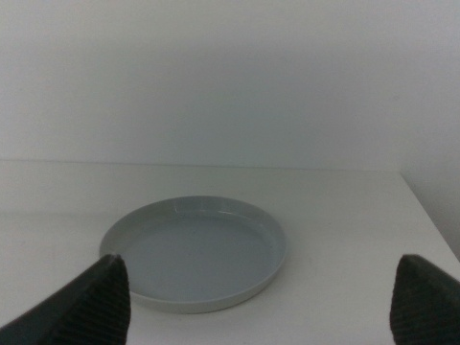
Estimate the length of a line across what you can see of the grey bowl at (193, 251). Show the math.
Actual size ~ 18.7 cm
Edge pixels: (99, 254), (287, 254)
Size in the image = 287 - 99 = 188 px
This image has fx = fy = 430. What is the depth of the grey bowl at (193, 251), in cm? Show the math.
Distance from the camera = focal length * actual size / size in the image = 430 * 18.7 / 188 = 42.8 cm
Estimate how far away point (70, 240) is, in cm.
46.7
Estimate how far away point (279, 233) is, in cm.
46.6
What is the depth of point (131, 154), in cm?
65.7
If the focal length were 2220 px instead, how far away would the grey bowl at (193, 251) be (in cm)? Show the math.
Distance from the camera = focal length * actual size / size in the image = 2220 * 18.7 / 188 = 220.8 cm
